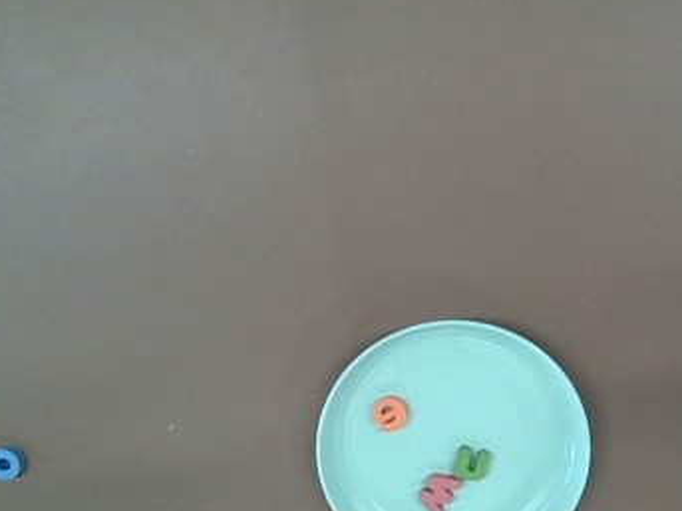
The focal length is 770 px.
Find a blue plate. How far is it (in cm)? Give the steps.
Position in the image: (478, 386)
Opposite edges: (317, 449), (589, 449)
Span in the image = 589 - 317 = 272 px
Real span ≈ 19.8 cm
Distance = focal length × real span / span in the image = 770 × 19.8 / 272 = 56.1 cm
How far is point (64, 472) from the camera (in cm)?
58.9
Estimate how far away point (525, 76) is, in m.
0.53
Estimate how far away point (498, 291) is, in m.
0.56
